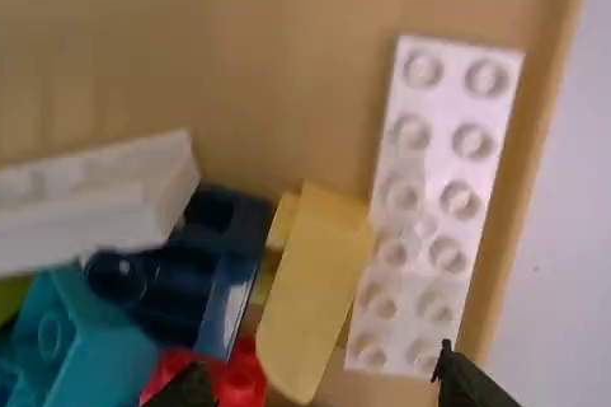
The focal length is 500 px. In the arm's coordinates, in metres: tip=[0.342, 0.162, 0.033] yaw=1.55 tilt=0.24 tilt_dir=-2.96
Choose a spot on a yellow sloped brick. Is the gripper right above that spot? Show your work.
Yellow sloped brick: at (313, 296)
Where the gripper would land: (331, 317)
Offset right in the picture ≈ -0.004 m
Offset up in the picture ≈ 0.005 m
Picture right, in the arm's axes = (cos(yaw), sin(yaw)) = (cos(1.55), sin(1.55)) = (0.021, 1.000)
Picture up, in the arm's axes = (-sin(yaw), cos(yaw)) = (-1.000, 0.021)
Move = offset right × picture right + offset up × picture up = -0.004 × (0.021, 1.000) + 0.005 × (-1.000, 0.021) = (-0.005, -0.004) m
Goal = tip + move = (0.342, 0.162) + (-0.005, -0.004) = (0.337, 0.158) m
Distance to move = √((-0.005)² + (-0.004)²) = 0.006 m
Lined up (within 0.02 m)? 0.006 < 0.02, so yes
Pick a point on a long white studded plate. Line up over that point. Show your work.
Long white studded plate: at (436, 205)
Where the gripper would land: (331, 317)
Offset right in the picture ≈ 0.029 m
Offset up in the picture ≈ 0.024 m
Picture right, in the arm's axes = (cos(yaw), sin(yaw)) = (cos(1.55), sin(1.55)) = (0.021, 1.000)
Picture up, in the arm's axes = (-sin(yaw), cos(yaw)) = (-1.000, 0.021)
Move = offset right × picture right + offset up × picture up = 0.029 × (0.021, 1.000) + 0.024 × (-1.000, 0.021) = (-0.023, 0.030) m
Goal = tip + move = (0.342, 0.162) + (-0.023, 0.030) = (0.319, 0.192) m
Distance to move = √((-0.023)² + 0.030²) = 0.038 m
Lined up to begin with (within 0.02 m)? 0.038 ≥ 0.02, so no
